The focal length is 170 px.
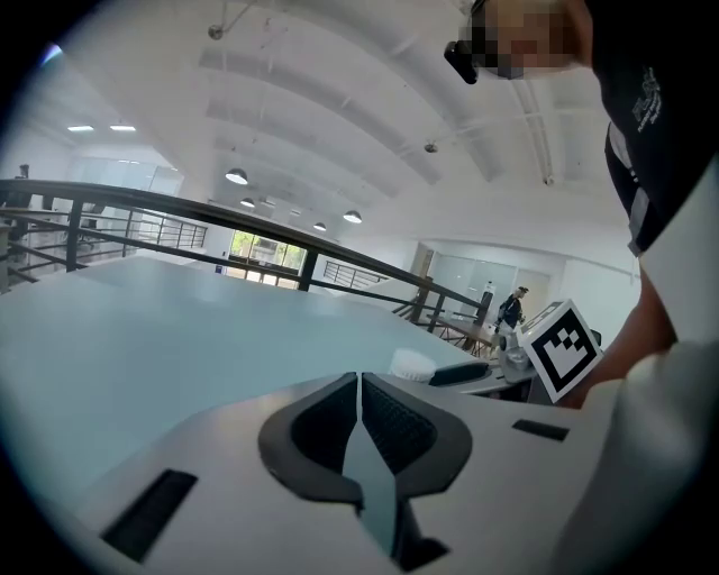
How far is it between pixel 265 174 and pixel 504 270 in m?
7.323

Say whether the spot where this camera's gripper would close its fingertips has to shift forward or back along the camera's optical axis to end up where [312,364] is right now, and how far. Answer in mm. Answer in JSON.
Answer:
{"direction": "forward", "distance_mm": 162}

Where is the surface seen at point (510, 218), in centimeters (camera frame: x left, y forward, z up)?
(-284.5, 242.6, 129.1)

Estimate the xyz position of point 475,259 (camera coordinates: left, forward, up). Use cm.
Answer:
(-333.4, 425.7, 77.6)

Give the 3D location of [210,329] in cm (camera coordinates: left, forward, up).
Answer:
(26.6, 24.4, -7.7)

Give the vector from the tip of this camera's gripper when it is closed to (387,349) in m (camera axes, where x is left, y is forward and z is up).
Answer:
(-0.066, 0.315, -0.111)

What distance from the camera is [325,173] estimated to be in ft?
13.589

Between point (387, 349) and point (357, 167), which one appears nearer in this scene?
point (387, 349)

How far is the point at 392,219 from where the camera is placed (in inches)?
185.87

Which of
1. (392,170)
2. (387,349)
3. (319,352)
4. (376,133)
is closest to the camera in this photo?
(319,352)

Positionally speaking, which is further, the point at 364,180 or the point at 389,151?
the point at 364,180

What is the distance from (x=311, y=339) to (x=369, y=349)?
137 millimetres

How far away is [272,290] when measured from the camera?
2.088 ft

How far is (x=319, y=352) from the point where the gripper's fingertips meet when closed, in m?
0.238

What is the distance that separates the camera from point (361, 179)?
4.175 m

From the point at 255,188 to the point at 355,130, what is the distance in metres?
4.070

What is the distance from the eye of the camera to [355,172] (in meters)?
3.969

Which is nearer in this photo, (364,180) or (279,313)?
(279,313)

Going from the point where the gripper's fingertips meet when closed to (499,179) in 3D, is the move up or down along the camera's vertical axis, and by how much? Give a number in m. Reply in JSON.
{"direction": "up", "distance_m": 2.186}

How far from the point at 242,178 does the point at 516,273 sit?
265.98 inches

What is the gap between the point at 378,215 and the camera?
5116 millimetres

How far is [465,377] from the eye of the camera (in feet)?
0.604

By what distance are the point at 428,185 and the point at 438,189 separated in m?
0.325

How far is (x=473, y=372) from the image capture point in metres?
0.181

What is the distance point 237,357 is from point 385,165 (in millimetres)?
4575

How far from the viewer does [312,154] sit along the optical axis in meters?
3.490

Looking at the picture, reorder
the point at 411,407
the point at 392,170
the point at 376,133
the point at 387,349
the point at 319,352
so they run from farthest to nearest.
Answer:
the point at 392,170 → the point at 376,133 → the point at 387,349 → the point at 319,352 → the point at 411,407
